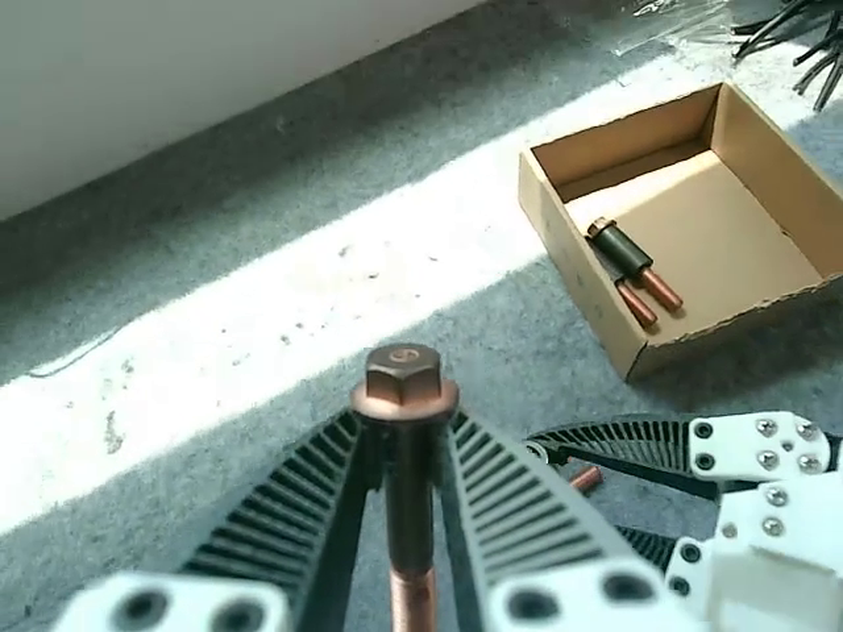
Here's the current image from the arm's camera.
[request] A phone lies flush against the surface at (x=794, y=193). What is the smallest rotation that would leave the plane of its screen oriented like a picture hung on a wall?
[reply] 2°
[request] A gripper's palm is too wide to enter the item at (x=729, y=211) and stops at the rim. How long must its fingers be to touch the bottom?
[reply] 4.9cm
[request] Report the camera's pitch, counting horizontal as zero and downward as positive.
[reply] 60°
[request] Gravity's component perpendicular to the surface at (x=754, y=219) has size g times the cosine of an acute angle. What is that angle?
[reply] 1°
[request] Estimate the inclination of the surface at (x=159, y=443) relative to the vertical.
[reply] 90°
